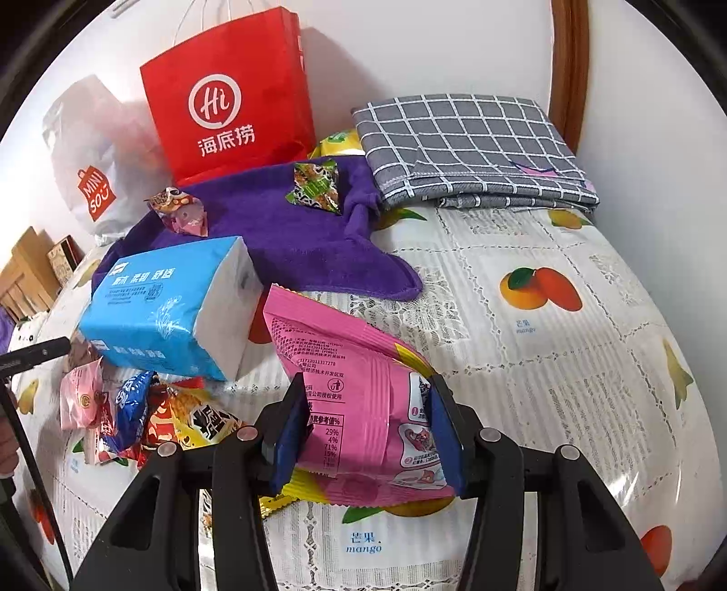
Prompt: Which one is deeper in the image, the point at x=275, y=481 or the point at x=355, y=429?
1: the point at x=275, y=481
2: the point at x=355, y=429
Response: 2

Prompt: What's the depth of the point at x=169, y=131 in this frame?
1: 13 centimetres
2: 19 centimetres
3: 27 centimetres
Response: 3

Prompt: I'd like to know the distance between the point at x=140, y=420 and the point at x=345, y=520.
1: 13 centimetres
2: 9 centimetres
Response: 1

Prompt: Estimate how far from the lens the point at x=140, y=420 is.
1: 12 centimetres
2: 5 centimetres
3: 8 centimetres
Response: 1

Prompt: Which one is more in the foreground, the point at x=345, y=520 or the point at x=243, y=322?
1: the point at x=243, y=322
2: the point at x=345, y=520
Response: 2

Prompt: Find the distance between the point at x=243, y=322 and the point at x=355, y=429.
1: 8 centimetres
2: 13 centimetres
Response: 2

